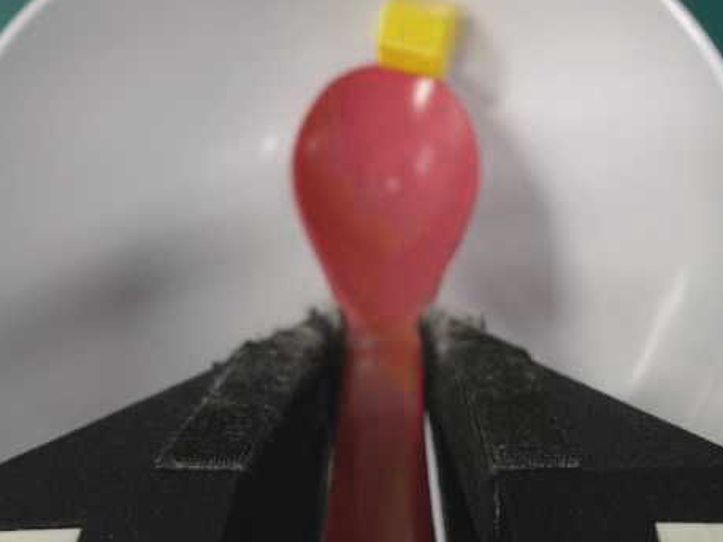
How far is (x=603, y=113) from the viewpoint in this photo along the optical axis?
21.1 centimetres

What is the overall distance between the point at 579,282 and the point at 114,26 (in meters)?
0.109

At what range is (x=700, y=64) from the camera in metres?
0.181

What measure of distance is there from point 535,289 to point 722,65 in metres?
0.066

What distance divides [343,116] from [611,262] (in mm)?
62

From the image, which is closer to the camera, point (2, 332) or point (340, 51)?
point (2, 332)

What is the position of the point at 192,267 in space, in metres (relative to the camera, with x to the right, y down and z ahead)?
(-0.038, -0.001, 0.234)

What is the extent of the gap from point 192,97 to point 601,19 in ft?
0.298

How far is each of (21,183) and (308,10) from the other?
0.071 metres

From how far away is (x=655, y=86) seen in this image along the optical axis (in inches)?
7.68

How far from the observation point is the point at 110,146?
22.4 cm

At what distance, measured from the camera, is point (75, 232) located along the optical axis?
0.219 meters

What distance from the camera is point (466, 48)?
0.225 metres

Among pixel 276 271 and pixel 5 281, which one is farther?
pixel 276 271

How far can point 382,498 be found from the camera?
0.494 feet

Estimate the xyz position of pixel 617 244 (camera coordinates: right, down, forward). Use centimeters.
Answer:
(5.2, -0.5, 21.0)

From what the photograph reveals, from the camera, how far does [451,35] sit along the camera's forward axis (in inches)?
8.29

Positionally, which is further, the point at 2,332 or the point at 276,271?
the point at 276,271

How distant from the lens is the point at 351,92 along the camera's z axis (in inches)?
7.95

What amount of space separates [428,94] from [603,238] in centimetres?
4.8

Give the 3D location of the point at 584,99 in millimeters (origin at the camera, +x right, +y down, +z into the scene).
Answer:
(46, -36, 214)
